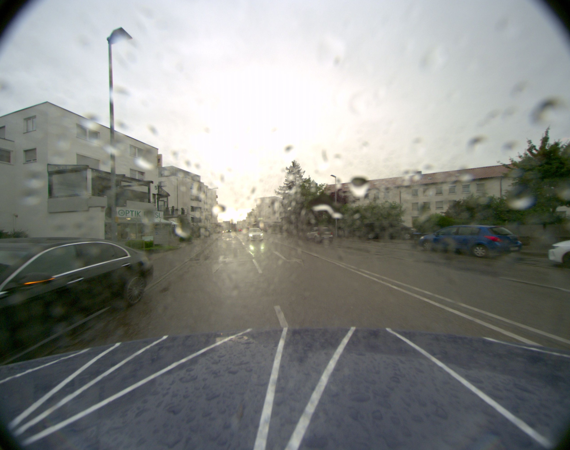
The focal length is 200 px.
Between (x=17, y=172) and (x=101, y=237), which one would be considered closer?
(x=101, y=237)

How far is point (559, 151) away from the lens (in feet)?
58.4

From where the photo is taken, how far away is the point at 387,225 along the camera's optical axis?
21511 millimetres

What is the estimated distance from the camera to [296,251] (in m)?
13.4

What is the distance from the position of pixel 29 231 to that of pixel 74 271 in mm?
25541

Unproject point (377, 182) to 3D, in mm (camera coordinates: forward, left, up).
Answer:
(43910, -20110, 9916)

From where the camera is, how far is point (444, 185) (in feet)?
119

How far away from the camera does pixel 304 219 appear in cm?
3849

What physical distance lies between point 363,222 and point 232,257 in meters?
19.1

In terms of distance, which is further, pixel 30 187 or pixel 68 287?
pixel 30 187

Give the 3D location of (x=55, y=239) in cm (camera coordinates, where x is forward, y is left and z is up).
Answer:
(1746, 2011, -105)

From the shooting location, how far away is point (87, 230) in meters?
16.3

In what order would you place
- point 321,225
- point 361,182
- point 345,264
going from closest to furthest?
1. point 345,264
2. point 321,225
3. point 361,182

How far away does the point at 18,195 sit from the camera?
18949mm

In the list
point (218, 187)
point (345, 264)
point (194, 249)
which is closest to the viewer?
point (345, 264)

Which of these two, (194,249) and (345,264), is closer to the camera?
(345,264)

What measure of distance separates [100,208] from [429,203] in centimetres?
4702

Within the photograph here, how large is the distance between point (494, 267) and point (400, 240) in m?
12.7

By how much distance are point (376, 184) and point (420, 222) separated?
2320cm

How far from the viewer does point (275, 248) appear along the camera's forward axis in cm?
1527

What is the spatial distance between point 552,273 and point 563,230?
1643 centimetres

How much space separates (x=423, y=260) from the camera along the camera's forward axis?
31.4ft

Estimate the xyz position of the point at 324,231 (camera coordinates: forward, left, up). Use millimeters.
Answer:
(17819, -3452, -379)
